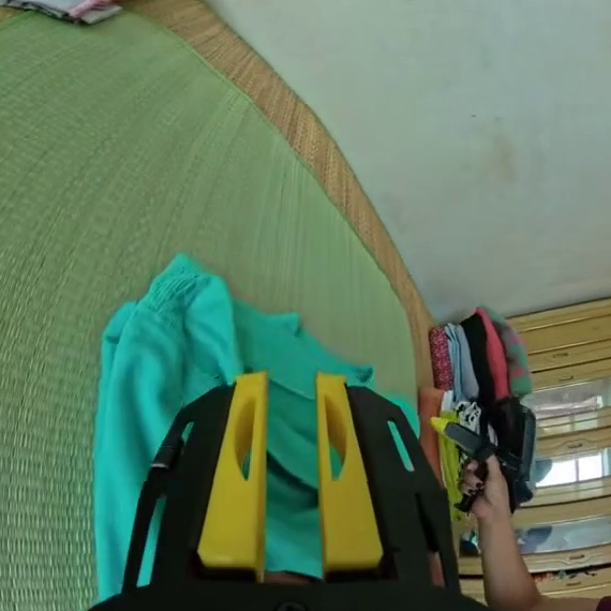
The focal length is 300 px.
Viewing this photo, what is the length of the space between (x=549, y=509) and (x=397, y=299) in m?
1.996

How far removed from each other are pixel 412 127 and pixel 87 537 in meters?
1.472

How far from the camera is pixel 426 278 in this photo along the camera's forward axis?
1948 mm

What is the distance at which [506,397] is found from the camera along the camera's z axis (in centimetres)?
152.9

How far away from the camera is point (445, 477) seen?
101.7cm

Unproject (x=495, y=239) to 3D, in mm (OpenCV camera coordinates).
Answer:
(1104, -444, 1602)

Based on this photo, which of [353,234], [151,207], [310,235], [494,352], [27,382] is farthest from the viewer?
[494,352]

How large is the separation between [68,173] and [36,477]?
0.319 m

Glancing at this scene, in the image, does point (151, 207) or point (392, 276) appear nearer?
point (151, 207)

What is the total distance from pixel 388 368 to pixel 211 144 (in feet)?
2.651

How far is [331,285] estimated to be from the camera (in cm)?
75.3

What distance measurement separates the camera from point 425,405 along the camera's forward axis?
118.2 centimetres

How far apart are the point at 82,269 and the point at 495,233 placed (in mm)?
1890

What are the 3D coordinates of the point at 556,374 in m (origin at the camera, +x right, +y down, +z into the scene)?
(1.978, 0.395, 1.853)

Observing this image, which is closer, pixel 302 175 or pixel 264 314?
pixel 264 314

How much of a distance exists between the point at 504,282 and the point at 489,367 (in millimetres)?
683

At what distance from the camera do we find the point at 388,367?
38.21 inches

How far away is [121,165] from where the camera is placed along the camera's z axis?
13.46 inches

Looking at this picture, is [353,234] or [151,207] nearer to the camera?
[151,207]

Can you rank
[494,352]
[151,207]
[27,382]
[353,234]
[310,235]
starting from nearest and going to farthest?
[27,382], [151,207], [310,235], [353,234], [494,352]

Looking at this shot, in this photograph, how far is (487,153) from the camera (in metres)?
1.162

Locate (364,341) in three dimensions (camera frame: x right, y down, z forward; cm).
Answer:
(16.9, 9.7, 84.4)

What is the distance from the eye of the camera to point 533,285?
1.925 metres
